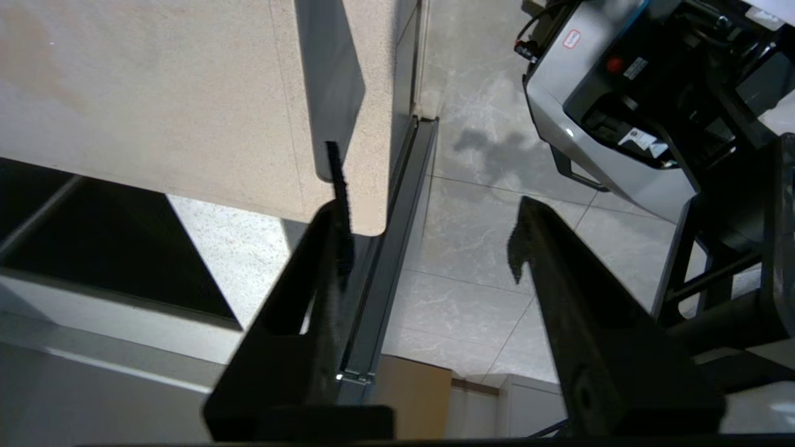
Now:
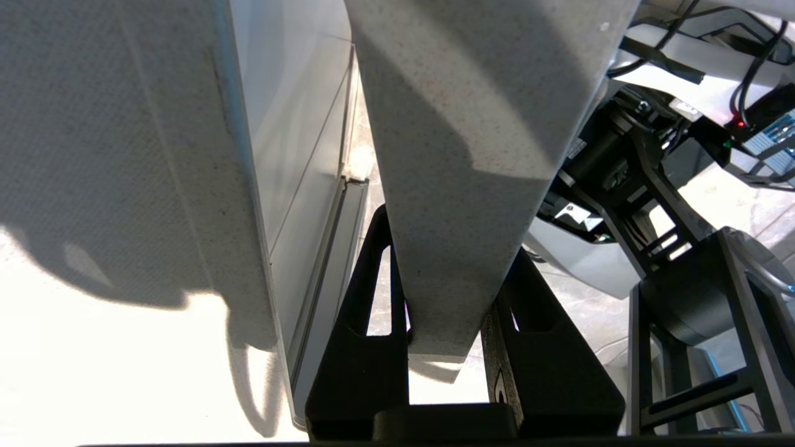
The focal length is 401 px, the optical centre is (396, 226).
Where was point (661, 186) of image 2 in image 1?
[726, 100]
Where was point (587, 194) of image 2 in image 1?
[651, 118]
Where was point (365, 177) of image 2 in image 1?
[436, 115]
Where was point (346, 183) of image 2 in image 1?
[417, 122]
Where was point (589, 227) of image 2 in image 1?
[655, 154]
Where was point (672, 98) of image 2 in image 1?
[748, 7]
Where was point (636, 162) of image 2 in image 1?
[702, 80]
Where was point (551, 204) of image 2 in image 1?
[614, 130]
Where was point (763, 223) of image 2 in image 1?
out of view
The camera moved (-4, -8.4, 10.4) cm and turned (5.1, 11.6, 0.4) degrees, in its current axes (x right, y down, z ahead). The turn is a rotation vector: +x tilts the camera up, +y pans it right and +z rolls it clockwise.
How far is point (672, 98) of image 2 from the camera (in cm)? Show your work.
Same point in image 1: (748, 7)
Lens distortion: too large to triangulate
Estimated depth ≈ 69.8 cm
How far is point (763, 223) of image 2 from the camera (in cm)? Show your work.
Same point in image 1: out of view, so can't triangulate
Estimated depth ≈ 106.7 cm
